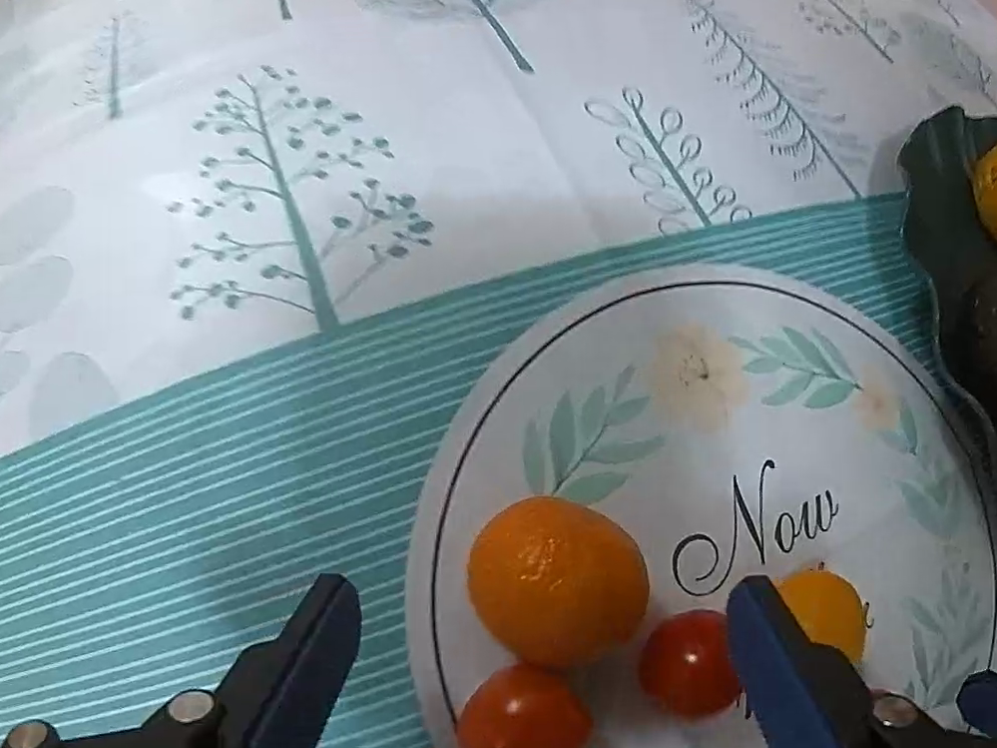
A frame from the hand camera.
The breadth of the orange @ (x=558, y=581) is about thirty-eight millimetres.
